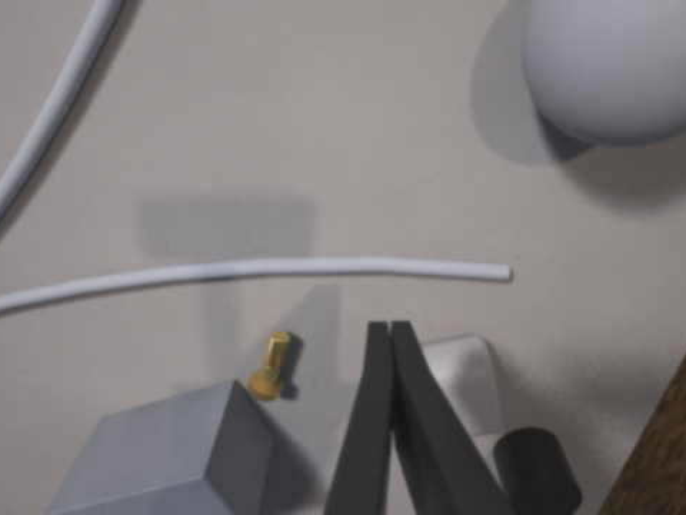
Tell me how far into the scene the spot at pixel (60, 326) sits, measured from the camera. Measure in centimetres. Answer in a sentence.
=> It's about 21.7 cm away.
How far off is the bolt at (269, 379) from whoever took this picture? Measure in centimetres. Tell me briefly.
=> Roughly 21.3 cm from the viewpoint.
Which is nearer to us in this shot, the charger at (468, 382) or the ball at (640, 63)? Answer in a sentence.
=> I'd say the ball.
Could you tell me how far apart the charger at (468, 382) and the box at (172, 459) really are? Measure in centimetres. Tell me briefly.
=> Best guess: 12.2 cm.
